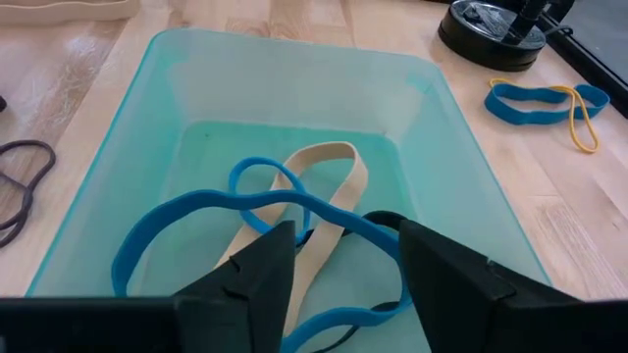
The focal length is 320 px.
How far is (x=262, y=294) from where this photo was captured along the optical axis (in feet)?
0.218

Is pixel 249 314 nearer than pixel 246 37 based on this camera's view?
Yes

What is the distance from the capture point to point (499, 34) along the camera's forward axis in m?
0.370

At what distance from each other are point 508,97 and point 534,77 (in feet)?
0.264

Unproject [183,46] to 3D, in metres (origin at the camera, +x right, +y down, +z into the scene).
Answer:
(-0.083, -0.082, 0.197)

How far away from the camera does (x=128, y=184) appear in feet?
0.521

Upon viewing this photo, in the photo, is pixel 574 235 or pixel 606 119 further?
pixel 606 119

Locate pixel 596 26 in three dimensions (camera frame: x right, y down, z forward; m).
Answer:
(2.598, -1.411, 2.927)

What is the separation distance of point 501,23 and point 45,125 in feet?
1.574

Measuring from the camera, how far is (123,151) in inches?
5.96

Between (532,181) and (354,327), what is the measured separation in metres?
0.200

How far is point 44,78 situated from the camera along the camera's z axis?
24.4 cm

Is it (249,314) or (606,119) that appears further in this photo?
(606,119)

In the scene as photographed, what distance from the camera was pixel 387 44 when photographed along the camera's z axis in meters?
0.369

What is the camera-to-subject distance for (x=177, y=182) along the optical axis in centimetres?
20.4

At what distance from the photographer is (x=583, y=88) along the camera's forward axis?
35.6 centimetres

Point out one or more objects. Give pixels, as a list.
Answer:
- blue band [186,212]
- black band [387,221]
- tan band [348,189]

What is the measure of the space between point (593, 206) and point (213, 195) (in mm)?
291
